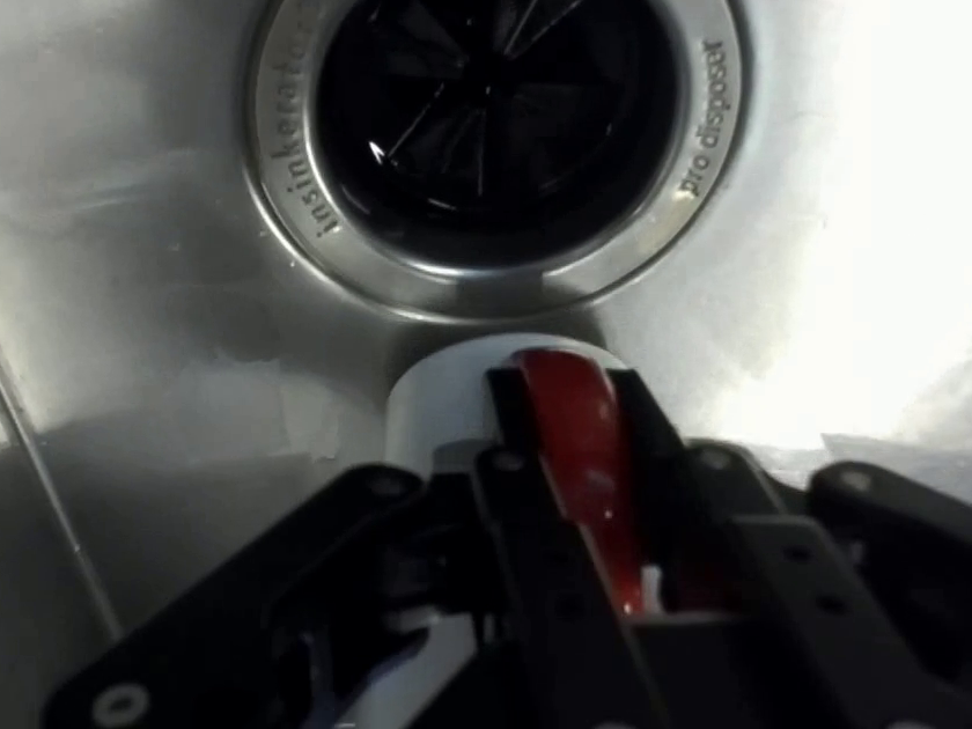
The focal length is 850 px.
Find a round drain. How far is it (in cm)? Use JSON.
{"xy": [498, 76], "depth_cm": 21.4}
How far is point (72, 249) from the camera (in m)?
0.22
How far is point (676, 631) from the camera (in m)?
0.09
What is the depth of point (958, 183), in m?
0.21
